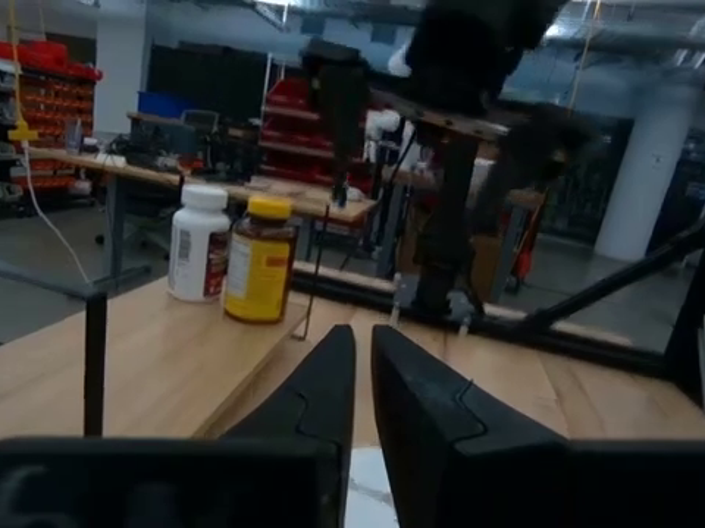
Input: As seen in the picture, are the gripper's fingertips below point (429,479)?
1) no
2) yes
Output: 1)
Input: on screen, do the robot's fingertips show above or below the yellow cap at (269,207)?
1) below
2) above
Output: 1)
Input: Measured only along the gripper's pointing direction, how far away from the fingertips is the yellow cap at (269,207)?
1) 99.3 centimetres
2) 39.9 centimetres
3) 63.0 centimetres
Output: 2)
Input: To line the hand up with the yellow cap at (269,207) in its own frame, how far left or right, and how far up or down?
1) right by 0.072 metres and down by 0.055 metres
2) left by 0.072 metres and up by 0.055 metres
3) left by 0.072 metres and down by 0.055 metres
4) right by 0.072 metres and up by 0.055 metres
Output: 3)
